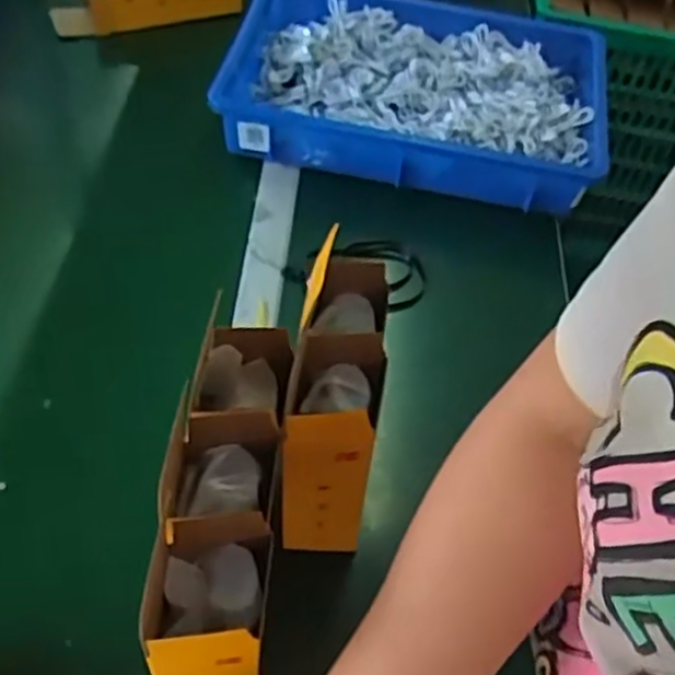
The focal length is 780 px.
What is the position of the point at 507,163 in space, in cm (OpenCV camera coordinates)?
(18.2, -18.4, 85.6)

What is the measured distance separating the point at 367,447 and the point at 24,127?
0.750m

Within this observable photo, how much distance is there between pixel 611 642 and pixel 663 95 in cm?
108.3

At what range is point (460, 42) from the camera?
101.5 centimetres

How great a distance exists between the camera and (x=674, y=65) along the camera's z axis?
3.723 ft

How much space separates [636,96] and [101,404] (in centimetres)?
88.9

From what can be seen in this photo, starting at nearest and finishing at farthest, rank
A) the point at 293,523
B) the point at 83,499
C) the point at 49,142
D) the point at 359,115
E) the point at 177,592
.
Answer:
the point at 177,592 < the point at 293,523 < the point at 83,499 < the point at 359,115 < the point at 49,142

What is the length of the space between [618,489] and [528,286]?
0.647m

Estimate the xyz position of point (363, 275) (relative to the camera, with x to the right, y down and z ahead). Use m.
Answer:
(0.019, -0.043, 0.562)

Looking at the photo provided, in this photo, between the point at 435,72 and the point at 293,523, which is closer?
the point at 293,523

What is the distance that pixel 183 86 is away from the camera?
112.6 cm

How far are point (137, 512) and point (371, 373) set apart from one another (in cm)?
32.2

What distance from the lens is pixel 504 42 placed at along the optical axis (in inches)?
39.33

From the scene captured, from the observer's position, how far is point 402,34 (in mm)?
1010

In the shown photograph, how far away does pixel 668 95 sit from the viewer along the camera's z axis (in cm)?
116.4

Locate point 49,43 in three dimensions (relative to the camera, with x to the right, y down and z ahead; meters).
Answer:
(-0.368, -0.374, 1.030)

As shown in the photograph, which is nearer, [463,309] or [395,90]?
[463,309]

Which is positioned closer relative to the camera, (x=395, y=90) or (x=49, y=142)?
(x=395, y=90)

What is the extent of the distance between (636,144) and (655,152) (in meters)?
0.042

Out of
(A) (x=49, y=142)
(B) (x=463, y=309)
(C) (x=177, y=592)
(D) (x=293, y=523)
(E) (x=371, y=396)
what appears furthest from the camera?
(A) (x=49, y=142)

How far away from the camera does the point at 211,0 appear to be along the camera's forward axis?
3.600 ft

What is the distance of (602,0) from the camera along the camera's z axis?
4.144ft

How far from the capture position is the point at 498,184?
34.67 inches
